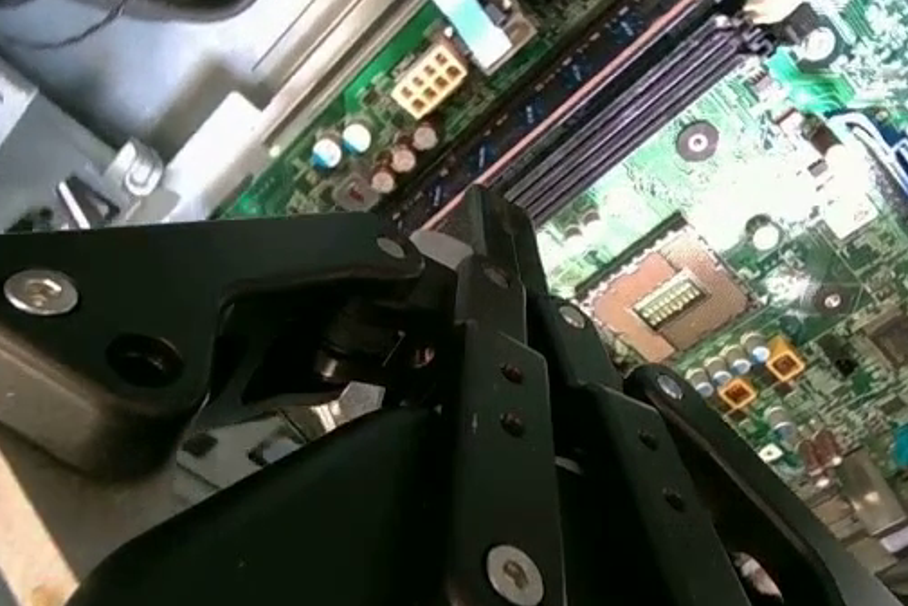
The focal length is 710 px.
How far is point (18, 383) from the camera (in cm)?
6.3
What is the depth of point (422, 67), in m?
0.180
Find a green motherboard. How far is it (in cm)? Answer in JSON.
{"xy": [755, 253], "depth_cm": 22.0}
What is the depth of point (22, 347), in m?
0.063
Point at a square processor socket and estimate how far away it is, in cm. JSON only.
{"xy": [671, 294], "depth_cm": 22.7}
